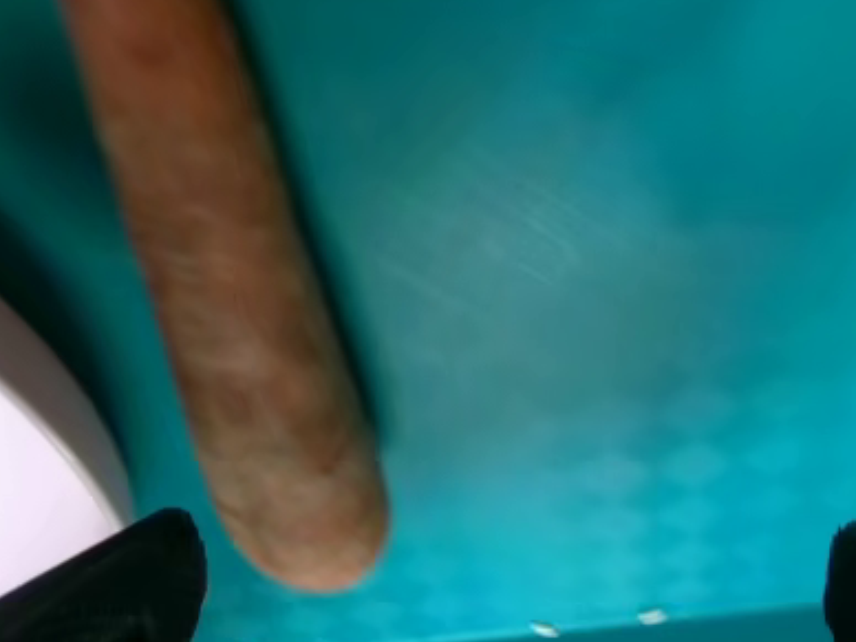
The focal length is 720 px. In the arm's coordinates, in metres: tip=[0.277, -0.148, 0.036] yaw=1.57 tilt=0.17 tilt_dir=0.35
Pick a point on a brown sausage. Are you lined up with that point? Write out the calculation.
Brown sausage: pixel (230, 274)
Where the gripper would land: (500, 344)
Error right in the image ≈ -0.037 m
Error up in the image ≈ 0.030 m
Image right, in the arm's axes = (cos(yaw), sin(yaw)) = (cos(1.57), sin(1.57)) = (0.001, 1.000)
Image up, in the arm's axes = (-sin(yaw), cos(yaw)) = (-1.000, 0.001)
Move = error right × image right + error up × image up = -0.037 × (0.001, 1.000) + 0.030 × (-1.000, 0.001) = (-0.030, -0.037) m
New position = tip + move = (0.277, -0.148) + (-0.030, -0.037) = (0.247, -0.185) m
Distance to move = √((-0.030)² + (-0.037)²) = 0.048 m
Lined up (within 0.02 m)? 0.048 ≥ 0.02, so no
